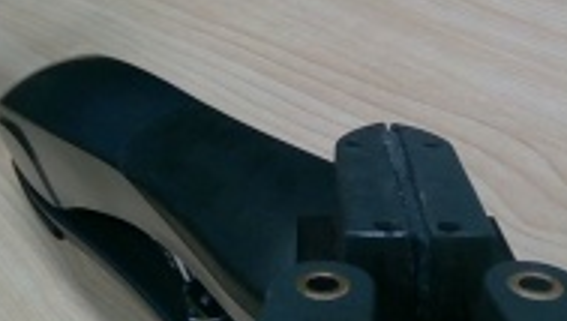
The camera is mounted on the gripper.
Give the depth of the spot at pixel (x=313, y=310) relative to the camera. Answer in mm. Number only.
66
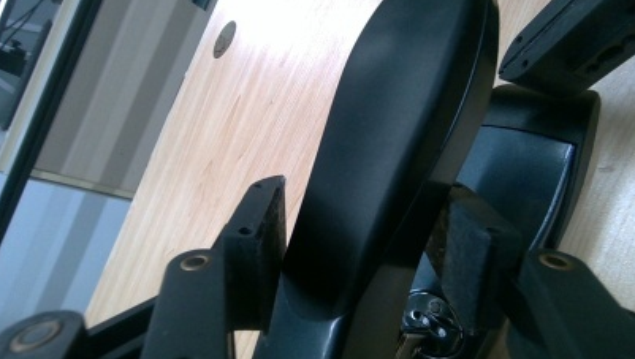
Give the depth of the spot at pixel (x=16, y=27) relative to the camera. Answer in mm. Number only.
1501
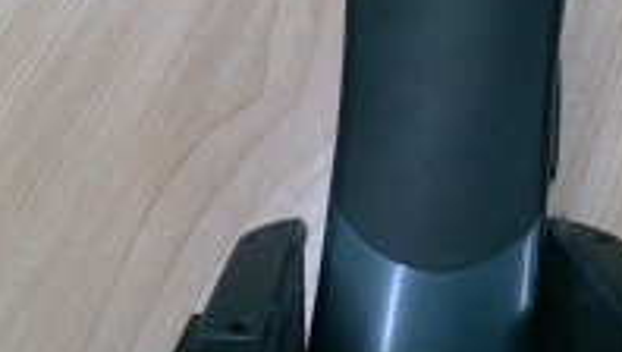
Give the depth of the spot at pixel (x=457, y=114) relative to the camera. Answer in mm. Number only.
91
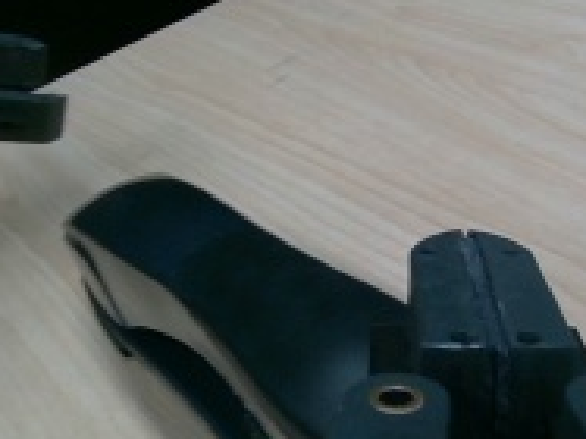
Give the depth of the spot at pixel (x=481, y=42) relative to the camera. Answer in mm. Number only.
429
